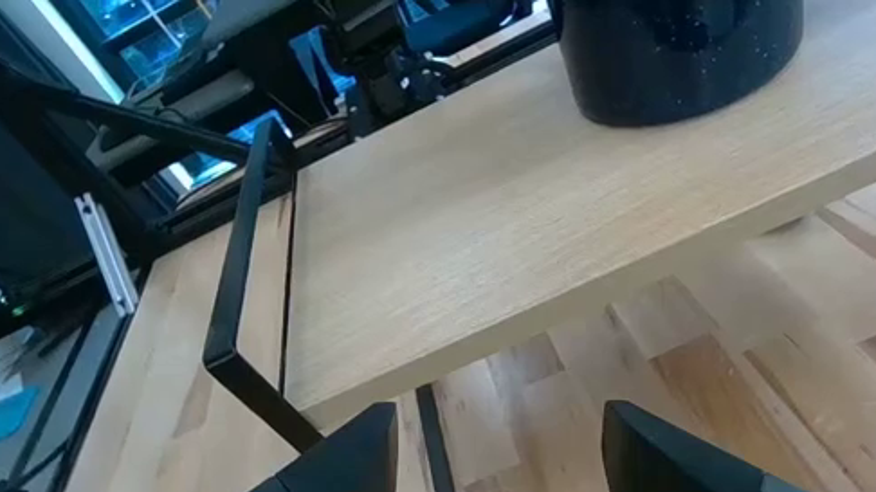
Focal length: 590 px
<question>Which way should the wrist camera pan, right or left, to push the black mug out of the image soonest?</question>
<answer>Left.</answer>
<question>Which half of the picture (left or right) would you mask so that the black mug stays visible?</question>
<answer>Left.</answer>
